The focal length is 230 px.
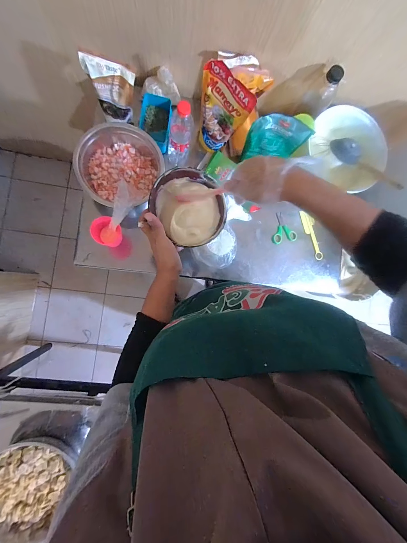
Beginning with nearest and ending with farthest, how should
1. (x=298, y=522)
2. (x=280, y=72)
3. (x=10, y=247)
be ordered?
1. (x=298, y=522)
2. (x=280, y=72)
3. (x=10, y=247)

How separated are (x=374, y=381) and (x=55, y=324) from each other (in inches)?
59.53

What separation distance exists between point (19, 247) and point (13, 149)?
52.5cm

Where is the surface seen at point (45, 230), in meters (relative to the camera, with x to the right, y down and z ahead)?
(-0.983, -0.257, 1.414)

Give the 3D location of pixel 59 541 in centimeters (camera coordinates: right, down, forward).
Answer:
(-10.5, 19.7, 16.6)

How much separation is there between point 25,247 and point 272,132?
137.8 cm

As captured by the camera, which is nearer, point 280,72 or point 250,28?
point 250,28

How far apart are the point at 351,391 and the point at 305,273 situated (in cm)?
67.7

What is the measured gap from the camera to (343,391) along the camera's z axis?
17.6cm

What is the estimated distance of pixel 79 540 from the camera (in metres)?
0.162

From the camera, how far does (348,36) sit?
1.778 feet

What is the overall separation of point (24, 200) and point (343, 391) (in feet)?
5.884

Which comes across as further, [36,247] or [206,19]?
[36,247]

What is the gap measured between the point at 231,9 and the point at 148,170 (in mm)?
405

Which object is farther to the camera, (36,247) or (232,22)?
(36,247)

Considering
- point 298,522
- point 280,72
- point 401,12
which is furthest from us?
point 280,72

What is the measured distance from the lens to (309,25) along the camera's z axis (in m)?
0.533

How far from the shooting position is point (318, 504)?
0.117 m

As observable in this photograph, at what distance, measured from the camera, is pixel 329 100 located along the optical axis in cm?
64.3

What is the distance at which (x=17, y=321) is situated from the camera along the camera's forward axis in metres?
1.157

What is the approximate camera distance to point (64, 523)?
0.572 feet

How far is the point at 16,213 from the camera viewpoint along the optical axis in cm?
140.6

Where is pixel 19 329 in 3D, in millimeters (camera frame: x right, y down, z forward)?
(-951, 302, 1172)
